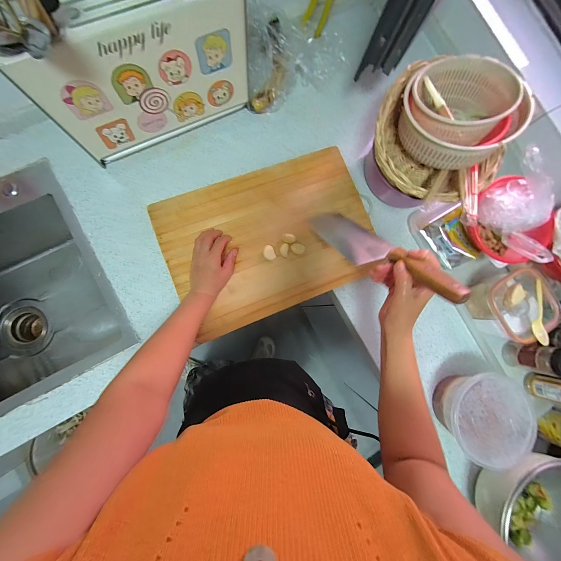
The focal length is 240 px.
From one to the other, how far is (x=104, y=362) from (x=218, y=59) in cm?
60.9

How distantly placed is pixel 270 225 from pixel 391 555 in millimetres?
495

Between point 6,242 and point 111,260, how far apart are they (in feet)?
1.047

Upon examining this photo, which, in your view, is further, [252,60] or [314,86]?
[314,86]

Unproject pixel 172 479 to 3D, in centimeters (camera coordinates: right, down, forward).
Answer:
(-9.4, 17.3, 21.0)

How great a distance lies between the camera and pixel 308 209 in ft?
1.809

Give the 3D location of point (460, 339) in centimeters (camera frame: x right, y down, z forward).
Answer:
(42.6, 14.1, 57.2)

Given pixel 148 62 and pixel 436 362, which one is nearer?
pixel 148 62

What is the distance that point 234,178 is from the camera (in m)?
0.546

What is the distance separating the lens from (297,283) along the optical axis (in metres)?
0.530

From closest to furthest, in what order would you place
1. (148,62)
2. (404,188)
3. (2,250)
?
1. (148,62)
2. (404,188)
3. (2,250)

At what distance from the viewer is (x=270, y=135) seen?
581 millimetres

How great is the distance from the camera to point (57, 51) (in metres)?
0.316

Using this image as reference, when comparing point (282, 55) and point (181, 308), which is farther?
point (282, 55)

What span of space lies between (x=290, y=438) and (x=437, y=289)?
252mm

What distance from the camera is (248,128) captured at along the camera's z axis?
0.577 m

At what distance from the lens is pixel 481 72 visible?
0.438 meters

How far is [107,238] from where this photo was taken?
0.515m

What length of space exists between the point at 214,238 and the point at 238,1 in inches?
14.36

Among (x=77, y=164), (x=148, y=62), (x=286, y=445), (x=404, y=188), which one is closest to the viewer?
(x=286, y=445)

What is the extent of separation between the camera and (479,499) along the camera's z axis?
50.6 cm

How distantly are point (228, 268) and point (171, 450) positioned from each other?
31.2cm

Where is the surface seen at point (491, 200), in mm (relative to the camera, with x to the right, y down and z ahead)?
(414, -156, 474)
